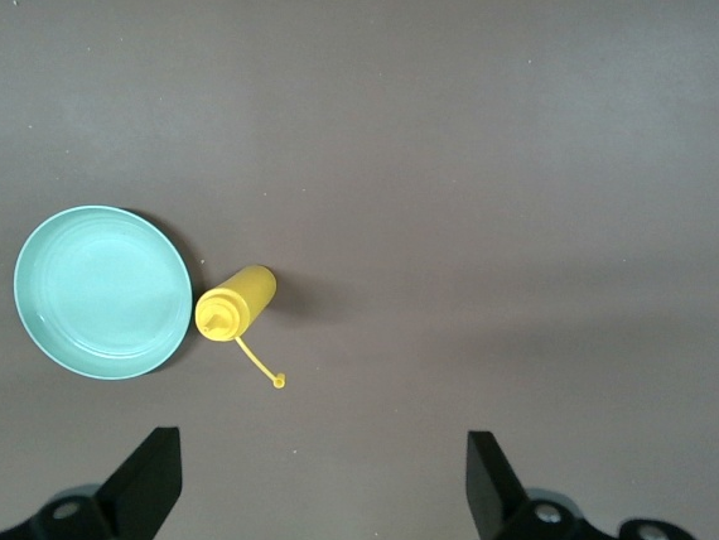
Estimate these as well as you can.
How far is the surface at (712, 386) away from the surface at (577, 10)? approximately 45.7 centimetres
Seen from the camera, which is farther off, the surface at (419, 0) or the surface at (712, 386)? the surface at (712, 386)
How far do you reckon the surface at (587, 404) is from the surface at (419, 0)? approximately 49.5 centimetres
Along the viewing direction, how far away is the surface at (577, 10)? approximately 49.9 centimetres
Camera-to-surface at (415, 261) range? approximately 55.1 centimetres
